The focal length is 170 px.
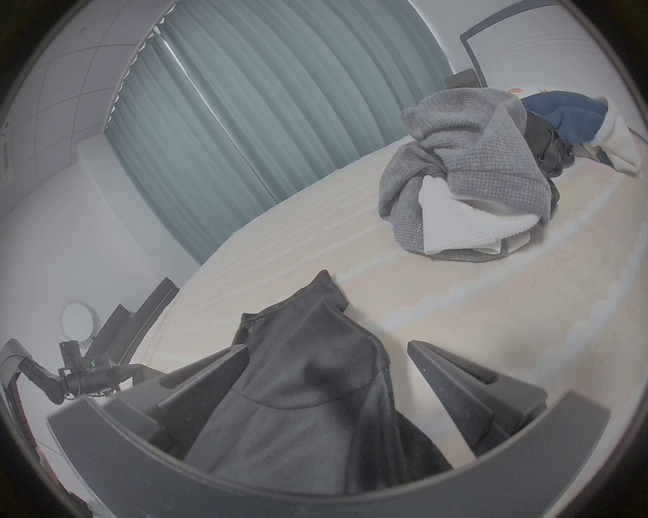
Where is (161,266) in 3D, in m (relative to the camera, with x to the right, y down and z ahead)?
(-1.985, 0.089, 1.675)

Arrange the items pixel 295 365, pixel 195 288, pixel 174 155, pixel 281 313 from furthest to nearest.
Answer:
1. pixel 174 155
2. pixel 195 288
3. pixel 281 313
4. pixel 295 365

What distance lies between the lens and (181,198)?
5.006ft

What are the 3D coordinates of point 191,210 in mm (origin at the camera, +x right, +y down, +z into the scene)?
(-1463, -548, 1623)

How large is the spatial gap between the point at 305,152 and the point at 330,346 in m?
1.386

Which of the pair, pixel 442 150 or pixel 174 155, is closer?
pixel 442 150

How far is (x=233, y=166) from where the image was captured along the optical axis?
1305 mm

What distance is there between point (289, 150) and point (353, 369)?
1.441m

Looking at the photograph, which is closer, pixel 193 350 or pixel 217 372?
pixel 217 372

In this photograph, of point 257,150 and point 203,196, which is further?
point 203,196

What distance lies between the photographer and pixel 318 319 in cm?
12.6

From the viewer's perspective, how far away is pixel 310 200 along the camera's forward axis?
64.5 cm

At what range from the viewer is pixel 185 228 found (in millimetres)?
1794

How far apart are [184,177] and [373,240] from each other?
2.027 meters

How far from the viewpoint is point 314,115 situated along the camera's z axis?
1014 mm

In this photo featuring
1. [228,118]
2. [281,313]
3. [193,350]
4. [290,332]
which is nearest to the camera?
[290,332]

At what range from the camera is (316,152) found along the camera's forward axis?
3.857ft

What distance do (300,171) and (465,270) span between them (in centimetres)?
138.4

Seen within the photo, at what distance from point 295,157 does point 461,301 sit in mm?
1409

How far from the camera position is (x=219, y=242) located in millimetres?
1891

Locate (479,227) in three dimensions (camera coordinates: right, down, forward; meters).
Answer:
(0.119, -0.024, 0.104)

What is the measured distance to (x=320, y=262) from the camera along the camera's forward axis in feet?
0.831

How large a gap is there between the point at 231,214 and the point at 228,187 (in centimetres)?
28.3
